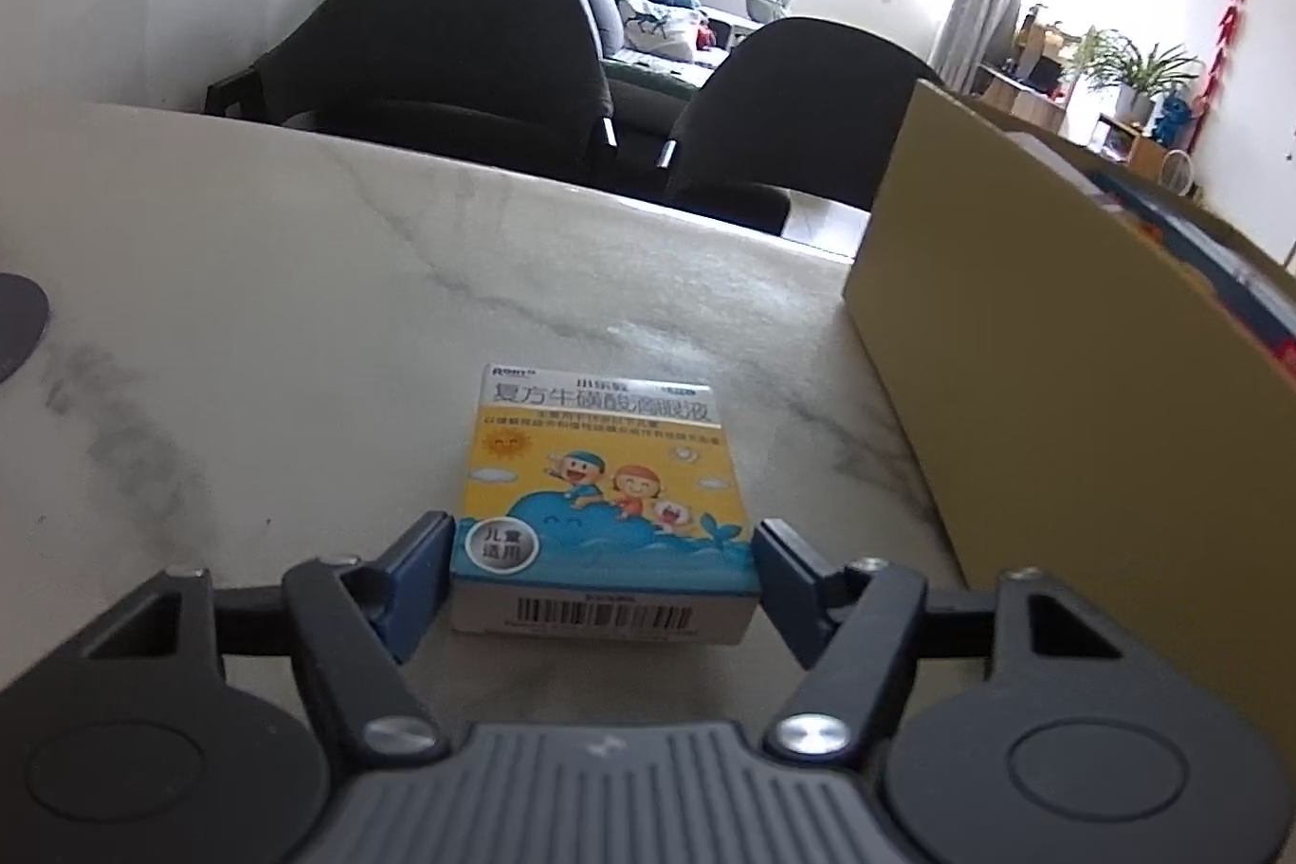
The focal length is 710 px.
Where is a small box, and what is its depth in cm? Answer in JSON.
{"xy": [603, 521], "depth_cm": 13.8}
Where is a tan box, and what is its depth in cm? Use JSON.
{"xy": [1099, 426], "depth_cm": 14.8}
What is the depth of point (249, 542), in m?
0.166
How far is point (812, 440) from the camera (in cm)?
25.1
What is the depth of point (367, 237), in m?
0.305
